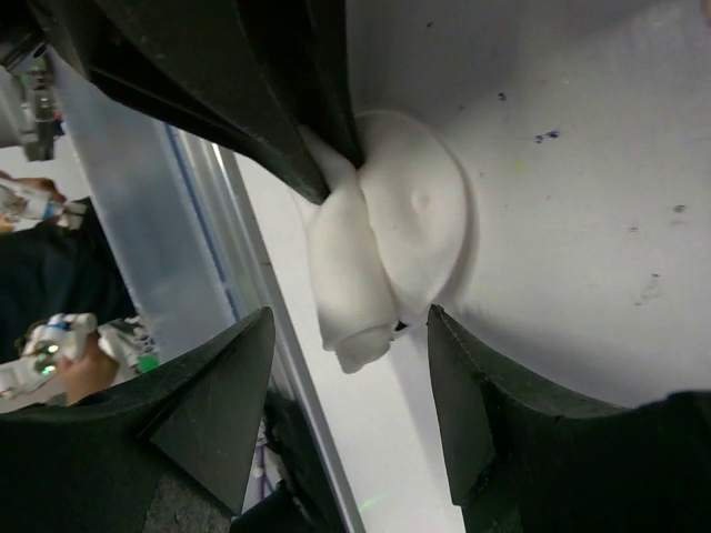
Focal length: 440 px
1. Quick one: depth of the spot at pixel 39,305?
103.2 centimeters
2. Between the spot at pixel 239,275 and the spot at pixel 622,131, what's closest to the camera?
the spot at pixel 622,131
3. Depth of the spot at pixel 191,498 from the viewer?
8.1 centimeters
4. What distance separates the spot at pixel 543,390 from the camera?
8.0 centimeters
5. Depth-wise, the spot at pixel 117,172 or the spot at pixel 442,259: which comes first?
the spot at pixel 442,259
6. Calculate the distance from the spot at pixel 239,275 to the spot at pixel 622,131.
25.0 centimeters
